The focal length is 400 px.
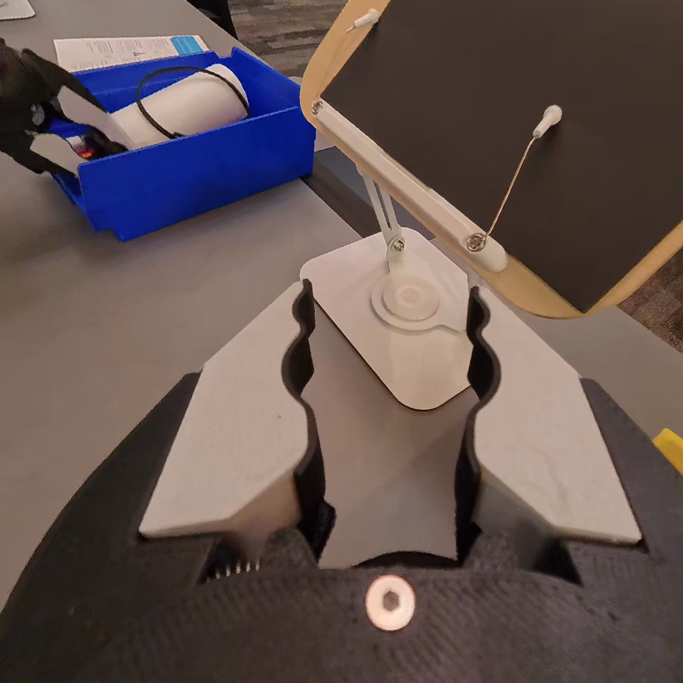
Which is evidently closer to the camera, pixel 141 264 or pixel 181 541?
pixel 181 541

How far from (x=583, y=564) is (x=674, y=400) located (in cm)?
41.9

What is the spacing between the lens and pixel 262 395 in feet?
0.290

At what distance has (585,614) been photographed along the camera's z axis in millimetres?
47

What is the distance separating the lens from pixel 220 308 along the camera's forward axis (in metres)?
0.430

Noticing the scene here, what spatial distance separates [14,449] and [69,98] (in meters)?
0.325

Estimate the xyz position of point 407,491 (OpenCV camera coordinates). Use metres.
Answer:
(0.053, 0.117, 0.316)

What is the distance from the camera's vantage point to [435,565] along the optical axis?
28.5 cm

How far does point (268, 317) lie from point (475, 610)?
3.35 inches

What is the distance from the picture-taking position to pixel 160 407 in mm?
88

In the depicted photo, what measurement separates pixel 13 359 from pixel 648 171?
500mm

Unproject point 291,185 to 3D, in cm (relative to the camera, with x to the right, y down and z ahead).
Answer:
(-6.8, -21.9, 56.5)

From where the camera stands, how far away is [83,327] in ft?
1.361

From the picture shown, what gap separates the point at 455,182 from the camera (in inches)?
10.08

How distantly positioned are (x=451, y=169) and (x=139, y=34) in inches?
40.04

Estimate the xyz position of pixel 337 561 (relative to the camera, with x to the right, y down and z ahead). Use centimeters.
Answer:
(-0.1, 15.3, 29.0)

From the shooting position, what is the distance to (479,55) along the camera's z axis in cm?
25.8

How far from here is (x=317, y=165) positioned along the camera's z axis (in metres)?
0.599

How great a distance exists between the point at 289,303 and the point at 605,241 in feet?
0.594

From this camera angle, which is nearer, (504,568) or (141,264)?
(504,568)
